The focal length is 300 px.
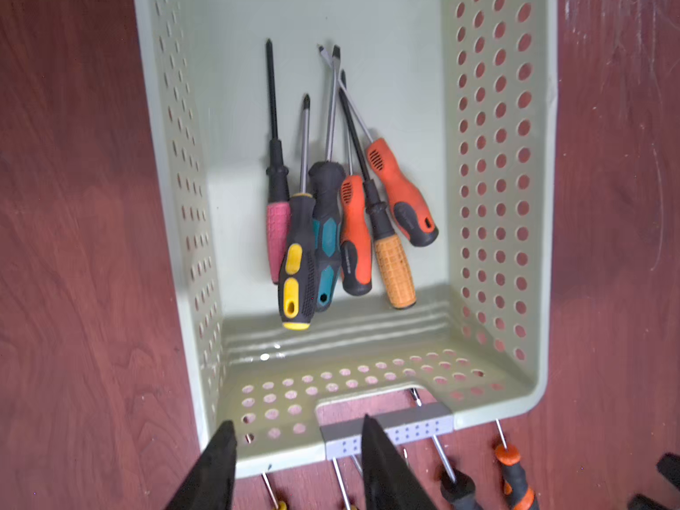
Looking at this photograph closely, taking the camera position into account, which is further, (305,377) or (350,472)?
(350,472)

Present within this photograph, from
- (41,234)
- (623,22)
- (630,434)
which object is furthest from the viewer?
(630,434)

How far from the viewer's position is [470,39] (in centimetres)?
22.3

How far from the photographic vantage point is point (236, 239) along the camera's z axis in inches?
8.63

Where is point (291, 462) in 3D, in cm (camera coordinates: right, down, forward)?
(-2.7, 10.7, 16.1)

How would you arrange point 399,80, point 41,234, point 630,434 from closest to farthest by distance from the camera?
point 41,234 < point 399,80 < point 630,434

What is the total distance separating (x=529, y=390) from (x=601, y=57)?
28.2 centimetres

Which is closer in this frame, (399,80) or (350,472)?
(399,80)

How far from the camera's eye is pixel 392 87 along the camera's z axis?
243 mm

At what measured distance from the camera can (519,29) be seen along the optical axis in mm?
192

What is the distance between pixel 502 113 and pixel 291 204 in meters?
0.149

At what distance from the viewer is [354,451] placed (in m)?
0.172

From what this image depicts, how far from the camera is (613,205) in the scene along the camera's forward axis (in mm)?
316

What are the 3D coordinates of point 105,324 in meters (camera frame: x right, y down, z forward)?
(-0.174, 0.048, 0.199)

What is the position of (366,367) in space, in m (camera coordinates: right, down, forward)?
(0.019, 0.084, 0.240)

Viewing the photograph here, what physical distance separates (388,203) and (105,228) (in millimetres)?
213

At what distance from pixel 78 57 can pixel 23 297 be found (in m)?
0.161

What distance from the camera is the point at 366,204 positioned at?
0.775ft

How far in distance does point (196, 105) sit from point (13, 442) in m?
0.268

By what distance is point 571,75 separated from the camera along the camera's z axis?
28.9cm

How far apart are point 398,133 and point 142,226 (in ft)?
0.682

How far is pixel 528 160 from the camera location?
196 mm

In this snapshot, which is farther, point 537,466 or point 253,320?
point 537,466
